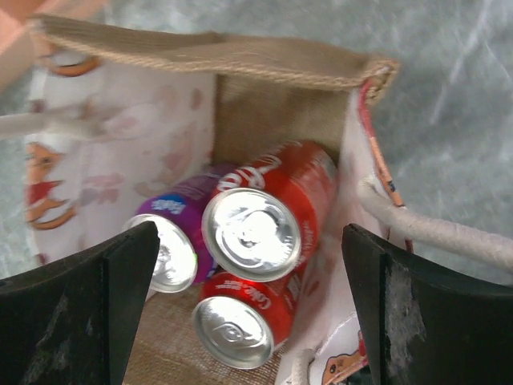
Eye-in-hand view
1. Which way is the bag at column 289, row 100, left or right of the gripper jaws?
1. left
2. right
2.
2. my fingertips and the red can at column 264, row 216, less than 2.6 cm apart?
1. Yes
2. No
1.
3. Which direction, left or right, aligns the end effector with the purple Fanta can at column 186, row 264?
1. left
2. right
1.
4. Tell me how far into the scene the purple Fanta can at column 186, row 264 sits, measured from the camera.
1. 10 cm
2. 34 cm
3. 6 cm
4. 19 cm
4.
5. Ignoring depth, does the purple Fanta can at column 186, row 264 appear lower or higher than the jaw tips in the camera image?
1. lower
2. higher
1.
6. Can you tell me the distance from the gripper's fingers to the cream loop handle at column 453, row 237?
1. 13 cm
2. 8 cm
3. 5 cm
2.
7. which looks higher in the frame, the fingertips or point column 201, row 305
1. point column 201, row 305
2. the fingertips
2.
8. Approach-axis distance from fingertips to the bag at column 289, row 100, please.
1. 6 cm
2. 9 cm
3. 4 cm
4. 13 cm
4.
